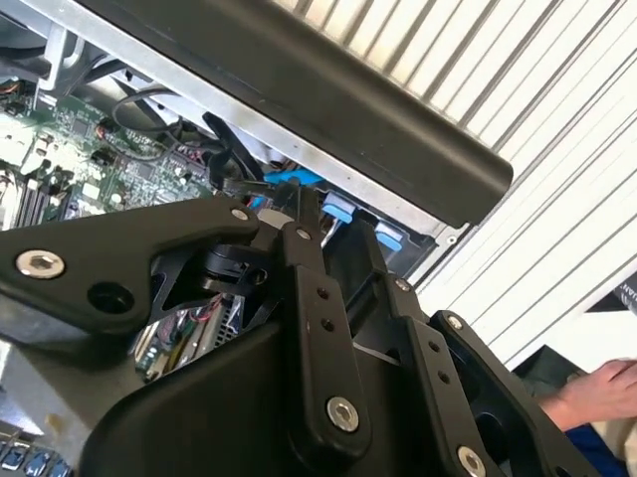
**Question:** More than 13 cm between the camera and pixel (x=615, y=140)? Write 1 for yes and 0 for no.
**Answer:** 1

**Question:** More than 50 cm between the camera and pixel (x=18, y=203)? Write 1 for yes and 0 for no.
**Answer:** 0

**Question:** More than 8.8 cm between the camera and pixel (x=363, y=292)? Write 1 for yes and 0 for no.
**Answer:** 1

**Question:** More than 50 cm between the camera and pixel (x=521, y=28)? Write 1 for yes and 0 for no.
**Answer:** 0

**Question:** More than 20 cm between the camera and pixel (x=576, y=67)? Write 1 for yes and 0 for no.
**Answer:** 1

